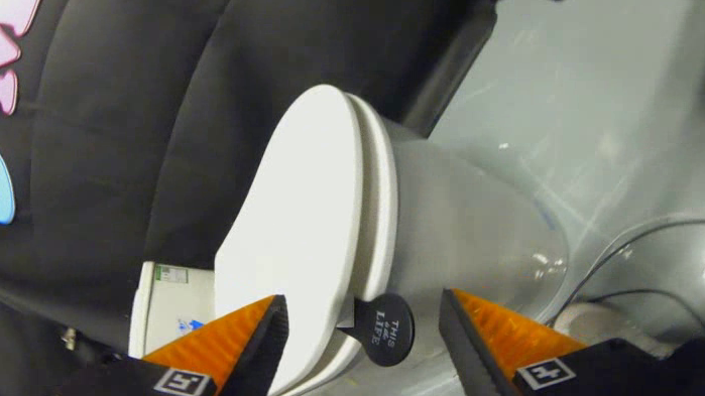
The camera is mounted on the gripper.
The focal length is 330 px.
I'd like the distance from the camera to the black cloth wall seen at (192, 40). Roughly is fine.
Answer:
49 centimetres
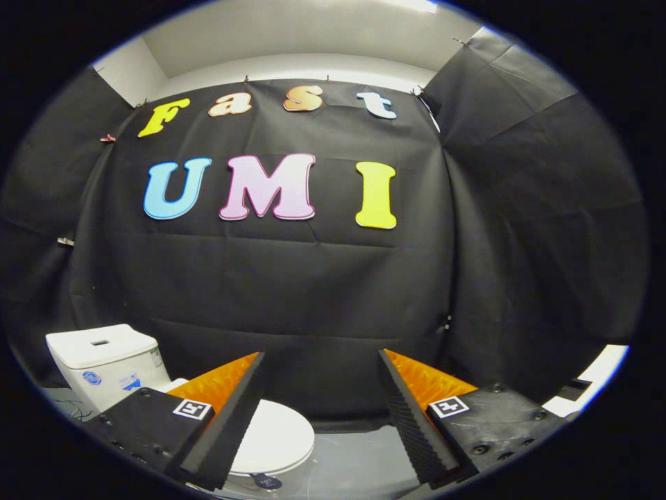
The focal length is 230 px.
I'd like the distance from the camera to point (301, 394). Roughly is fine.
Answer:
65 centimetres
